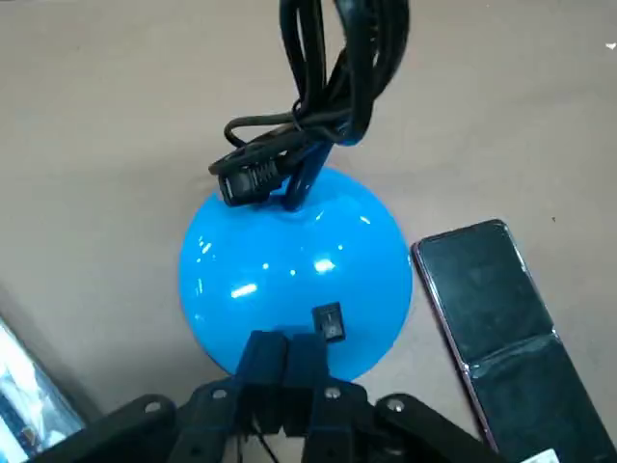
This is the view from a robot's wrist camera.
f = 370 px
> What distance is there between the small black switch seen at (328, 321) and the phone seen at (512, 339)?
12.9 cm.
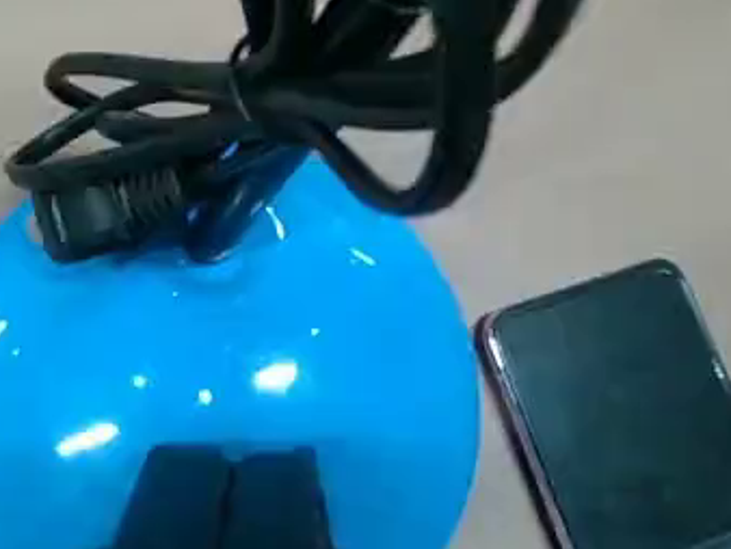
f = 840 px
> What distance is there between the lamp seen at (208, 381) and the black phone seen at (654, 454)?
13.1 cm.
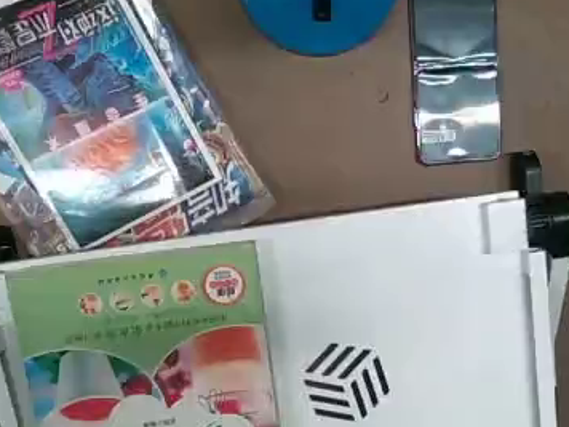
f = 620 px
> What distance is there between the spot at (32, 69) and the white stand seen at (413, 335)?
37.3 cm.
